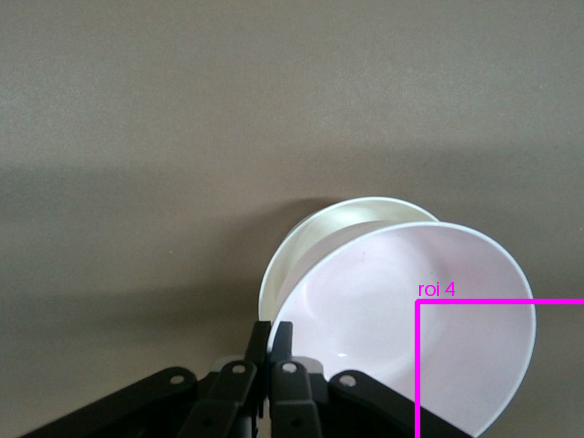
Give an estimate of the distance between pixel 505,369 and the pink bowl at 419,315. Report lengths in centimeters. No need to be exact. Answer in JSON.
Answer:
{"estimate_cm": 5}
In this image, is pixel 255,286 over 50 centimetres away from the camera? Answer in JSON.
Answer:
{"estimate": false}
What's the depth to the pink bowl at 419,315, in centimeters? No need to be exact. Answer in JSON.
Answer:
{"estimate_cm": 21}
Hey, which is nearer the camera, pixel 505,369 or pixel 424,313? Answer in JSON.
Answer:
{"estimate": "pixel 505,369"}
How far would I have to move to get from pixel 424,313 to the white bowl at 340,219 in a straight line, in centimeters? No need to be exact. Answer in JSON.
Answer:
{"estimate_cm": 8}
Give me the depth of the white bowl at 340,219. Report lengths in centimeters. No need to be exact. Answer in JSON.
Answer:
{"estimate_cm": 22}
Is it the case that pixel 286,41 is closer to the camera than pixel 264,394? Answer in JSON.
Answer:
{"estimate": false}
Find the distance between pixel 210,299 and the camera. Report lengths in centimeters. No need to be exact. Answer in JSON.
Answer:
{"estimate_cm": 22}
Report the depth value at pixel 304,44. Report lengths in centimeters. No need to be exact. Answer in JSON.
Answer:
{"estimate_cm": 20}
